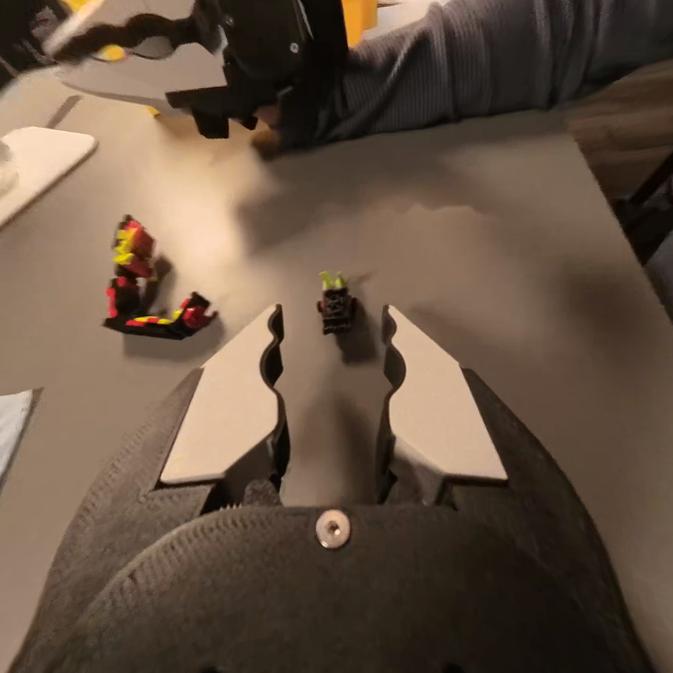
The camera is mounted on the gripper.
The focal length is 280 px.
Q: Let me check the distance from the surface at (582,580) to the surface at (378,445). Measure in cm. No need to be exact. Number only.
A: 10
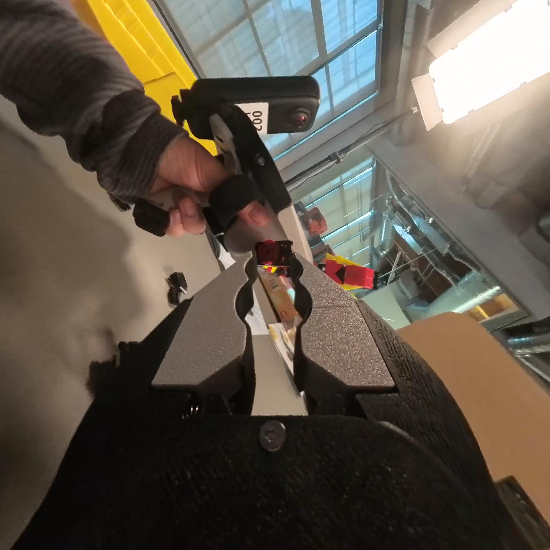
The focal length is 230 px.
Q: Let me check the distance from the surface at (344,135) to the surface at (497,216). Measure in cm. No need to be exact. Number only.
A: 222
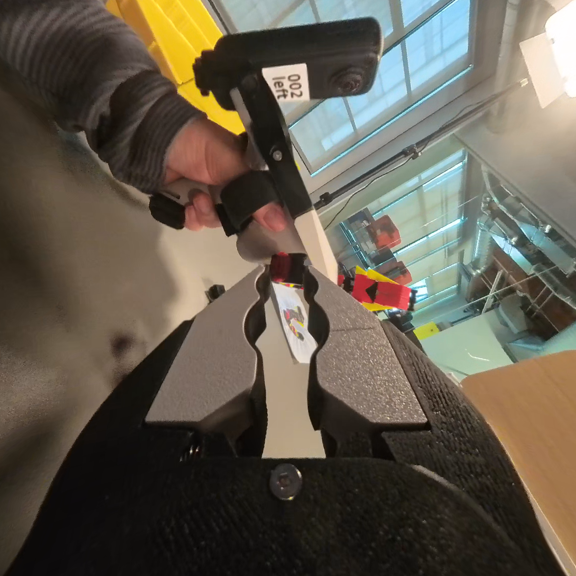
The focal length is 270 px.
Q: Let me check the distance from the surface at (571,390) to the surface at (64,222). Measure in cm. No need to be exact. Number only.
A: 61
